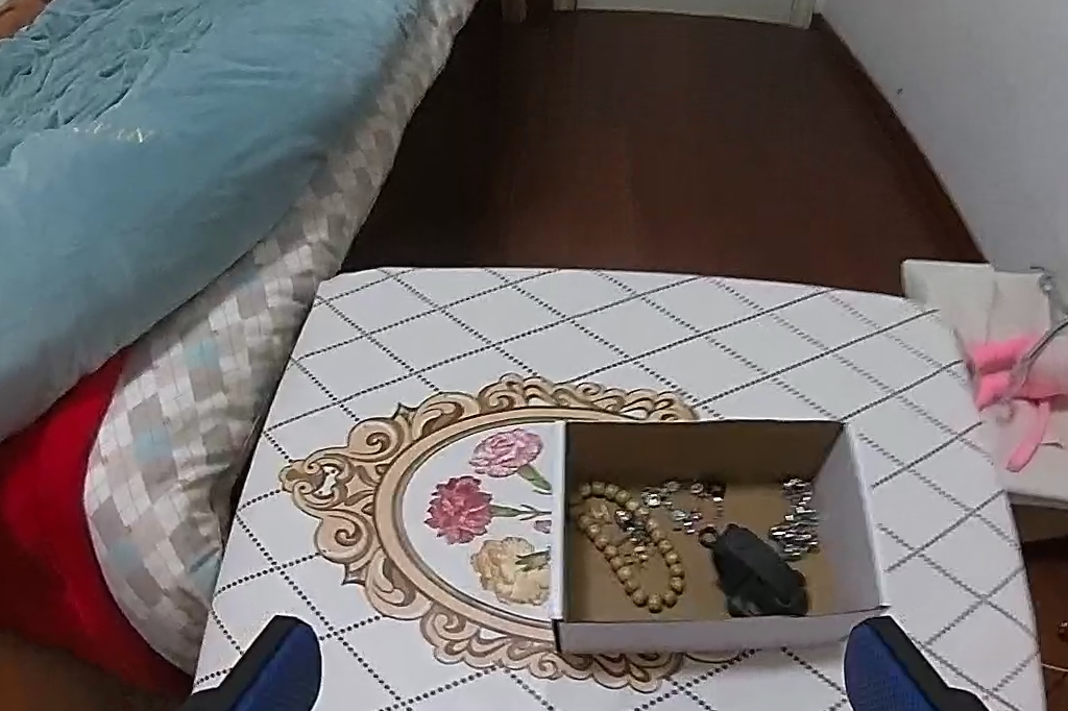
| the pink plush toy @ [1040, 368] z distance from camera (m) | 0.752 |
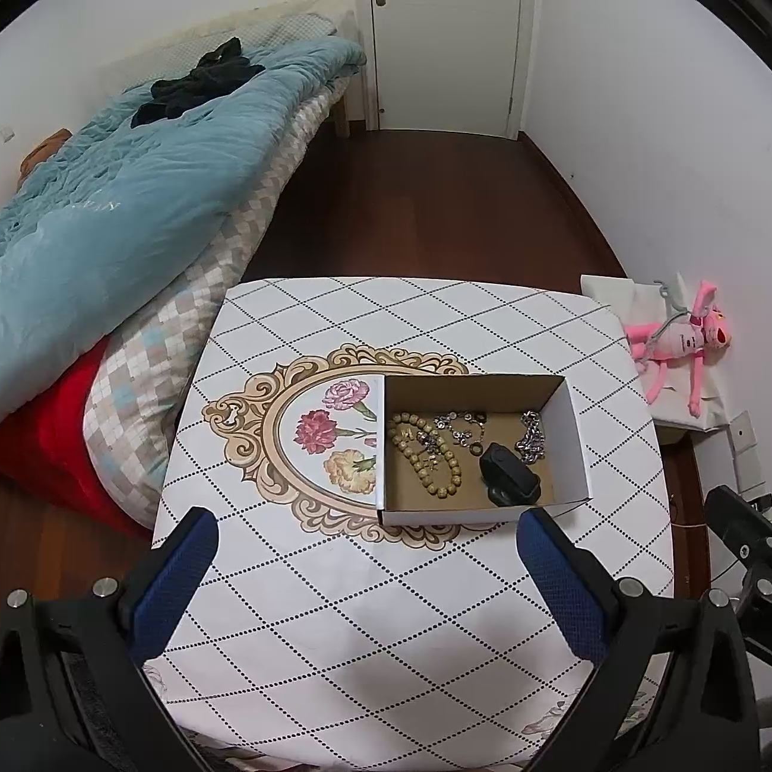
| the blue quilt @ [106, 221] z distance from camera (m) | 0.352 |
